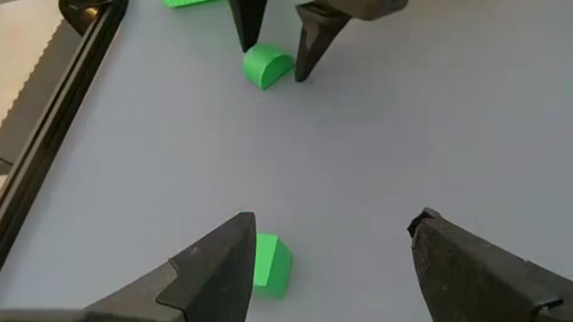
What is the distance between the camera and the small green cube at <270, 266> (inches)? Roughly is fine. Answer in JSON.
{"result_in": 9}
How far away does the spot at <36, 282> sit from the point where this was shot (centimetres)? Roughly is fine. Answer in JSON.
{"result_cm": 30}
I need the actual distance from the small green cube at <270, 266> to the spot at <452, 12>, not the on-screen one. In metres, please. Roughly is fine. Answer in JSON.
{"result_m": 0.25}
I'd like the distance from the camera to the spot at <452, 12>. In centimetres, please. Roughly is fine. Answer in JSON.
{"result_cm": 32}
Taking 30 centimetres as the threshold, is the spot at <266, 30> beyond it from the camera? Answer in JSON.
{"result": true}
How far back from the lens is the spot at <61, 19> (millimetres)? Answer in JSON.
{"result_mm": 2480}
